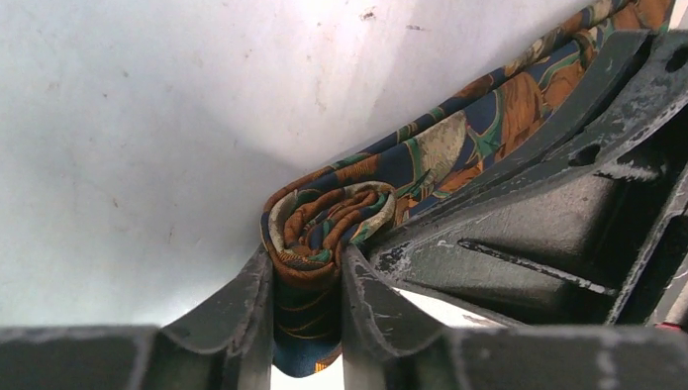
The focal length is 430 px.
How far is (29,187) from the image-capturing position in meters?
0.103

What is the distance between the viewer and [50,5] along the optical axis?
101mm

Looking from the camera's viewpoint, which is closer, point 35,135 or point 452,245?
point 35,135

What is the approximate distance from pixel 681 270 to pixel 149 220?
0.517ft

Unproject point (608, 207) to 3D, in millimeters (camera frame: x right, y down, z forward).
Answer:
(83, 4, 138)

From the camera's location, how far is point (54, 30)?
0.102 metres

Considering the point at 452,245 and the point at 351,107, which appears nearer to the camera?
the point at 452,245

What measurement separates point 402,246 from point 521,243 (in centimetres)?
3.9

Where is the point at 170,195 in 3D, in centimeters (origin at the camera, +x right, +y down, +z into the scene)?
(-5.4, 0.0, 12.9)

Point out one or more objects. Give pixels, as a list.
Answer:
- brown-orange tie [488, 122]

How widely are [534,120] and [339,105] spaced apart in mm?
145

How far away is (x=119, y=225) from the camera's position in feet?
0.391

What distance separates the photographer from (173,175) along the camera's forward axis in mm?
129

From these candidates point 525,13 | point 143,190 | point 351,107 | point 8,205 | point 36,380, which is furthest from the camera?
point 525,13

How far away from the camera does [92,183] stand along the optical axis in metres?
0.113

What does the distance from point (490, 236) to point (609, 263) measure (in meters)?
0.039

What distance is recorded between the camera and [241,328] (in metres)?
0.075

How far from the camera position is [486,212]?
137 millimetres
